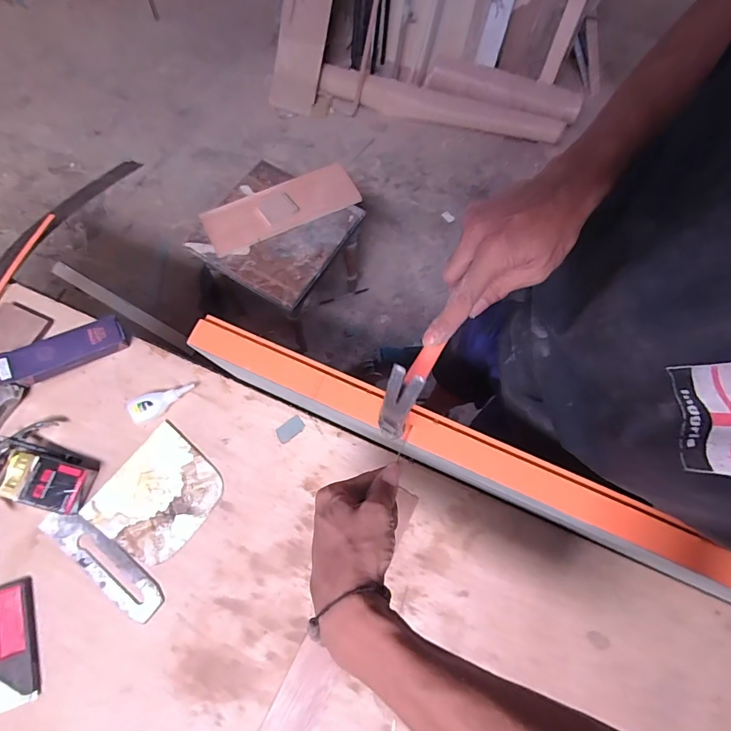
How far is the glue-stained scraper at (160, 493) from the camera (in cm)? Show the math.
Edges: (202, 453), (118, 543)
Physical size ≈ 15.9 cm
Size in pixels = √((202 − 118)² + (543 − 453)²) = 123 px
Focal length ≈ 410 px
Depth = focal length × physical size ÷ size in pixels = 410 × 15.9 ÷ 123 = 53.0 cm
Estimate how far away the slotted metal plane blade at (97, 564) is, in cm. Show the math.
Edges: (50, 513), (153, 616)
Physical size ≈ 17.8 cm
Size in pixels = √((153 − 50)² + (616 − 513)²) = 146 px
Depth = focal length × physical size ÷ size in pixels = 410 × 17.8 ÷ 146 = 50.0 cm
